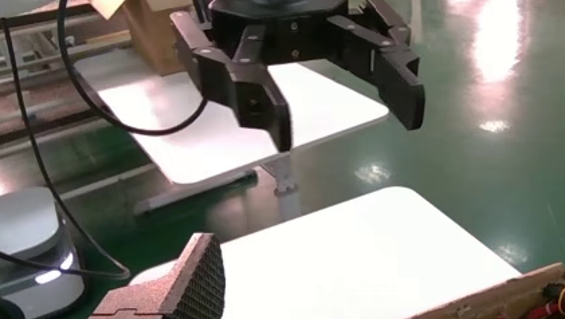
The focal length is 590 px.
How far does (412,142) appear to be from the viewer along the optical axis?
276.1cm

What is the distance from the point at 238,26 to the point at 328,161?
90.72 inches

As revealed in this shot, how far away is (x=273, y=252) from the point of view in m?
1.014

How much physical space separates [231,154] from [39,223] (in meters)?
0.840

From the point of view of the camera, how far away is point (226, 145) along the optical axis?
56.73 inches

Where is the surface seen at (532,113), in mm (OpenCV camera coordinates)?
(1264, -240, 2852)

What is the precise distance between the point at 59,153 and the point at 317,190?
4.283ft

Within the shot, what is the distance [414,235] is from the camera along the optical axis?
3.324ft

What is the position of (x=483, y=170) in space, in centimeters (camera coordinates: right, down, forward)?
(86.8, 4.6, 243.7)

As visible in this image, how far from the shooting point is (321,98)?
5.472 feet

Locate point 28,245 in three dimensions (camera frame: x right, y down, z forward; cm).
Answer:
(-72.1, 25.5, 178.9)

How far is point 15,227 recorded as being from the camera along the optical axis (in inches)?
74.84

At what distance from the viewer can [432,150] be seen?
2.661 meters

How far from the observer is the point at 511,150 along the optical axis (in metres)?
2.555

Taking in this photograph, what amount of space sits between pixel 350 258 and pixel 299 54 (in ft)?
2.183

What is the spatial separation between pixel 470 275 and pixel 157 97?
3.858ft

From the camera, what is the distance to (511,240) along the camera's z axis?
1993mm
